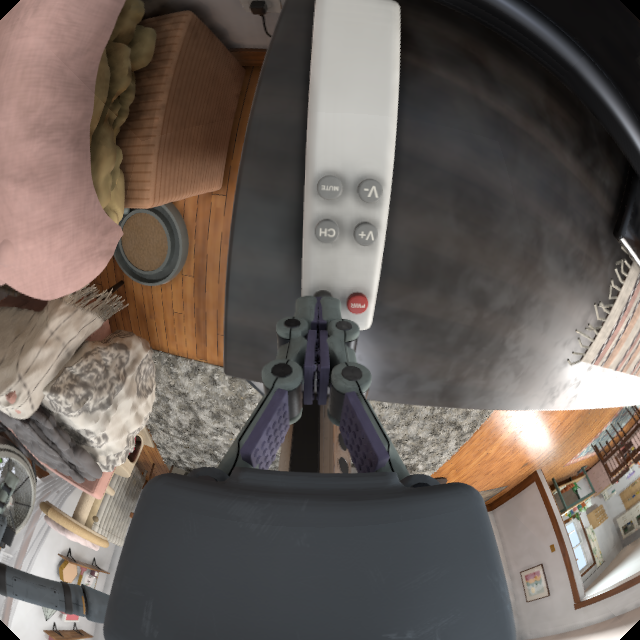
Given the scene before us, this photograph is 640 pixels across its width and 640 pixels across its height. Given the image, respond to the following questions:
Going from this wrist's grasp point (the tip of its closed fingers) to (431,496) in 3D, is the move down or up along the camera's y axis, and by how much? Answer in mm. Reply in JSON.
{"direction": "down", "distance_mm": 31}

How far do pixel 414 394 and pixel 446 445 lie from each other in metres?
1.847

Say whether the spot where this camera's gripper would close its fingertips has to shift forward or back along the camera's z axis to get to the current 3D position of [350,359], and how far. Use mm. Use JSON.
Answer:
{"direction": "back", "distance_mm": 30}

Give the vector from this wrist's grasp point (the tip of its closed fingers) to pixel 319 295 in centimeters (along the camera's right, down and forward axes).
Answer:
(0.1, -2.0, 2.1)

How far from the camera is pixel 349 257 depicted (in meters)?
0.153

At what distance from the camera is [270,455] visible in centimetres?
8.0

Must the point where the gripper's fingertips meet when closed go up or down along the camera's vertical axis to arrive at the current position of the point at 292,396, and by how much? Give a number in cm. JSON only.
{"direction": "down", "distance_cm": 2.3}

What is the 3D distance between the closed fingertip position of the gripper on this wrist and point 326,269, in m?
0.040

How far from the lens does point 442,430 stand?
1.553 m

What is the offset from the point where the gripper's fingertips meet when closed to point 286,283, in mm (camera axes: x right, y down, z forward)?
(-22, -30, 44)

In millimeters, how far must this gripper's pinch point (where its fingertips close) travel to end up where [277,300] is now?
62

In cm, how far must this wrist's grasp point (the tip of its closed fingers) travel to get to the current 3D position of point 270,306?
6.6

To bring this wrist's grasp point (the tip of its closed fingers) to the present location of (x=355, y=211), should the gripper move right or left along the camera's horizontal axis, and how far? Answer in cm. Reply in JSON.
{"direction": "right", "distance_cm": 2.1}

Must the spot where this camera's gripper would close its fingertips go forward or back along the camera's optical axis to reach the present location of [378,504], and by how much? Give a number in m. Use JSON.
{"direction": "back", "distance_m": 0.099}

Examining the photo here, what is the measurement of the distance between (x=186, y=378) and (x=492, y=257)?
1477mm

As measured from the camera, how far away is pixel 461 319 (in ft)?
0.650

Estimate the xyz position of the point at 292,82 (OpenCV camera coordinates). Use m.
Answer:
(-0.016, -0.142, 0.113)

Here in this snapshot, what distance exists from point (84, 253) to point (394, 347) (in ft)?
1.306

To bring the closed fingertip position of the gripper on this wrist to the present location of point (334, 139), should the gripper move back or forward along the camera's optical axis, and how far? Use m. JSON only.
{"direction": "back", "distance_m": 0.023}

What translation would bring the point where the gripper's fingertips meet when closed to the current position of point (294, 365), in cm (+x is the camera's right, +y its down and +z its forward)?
(-0.8, 1.2, -4.4)
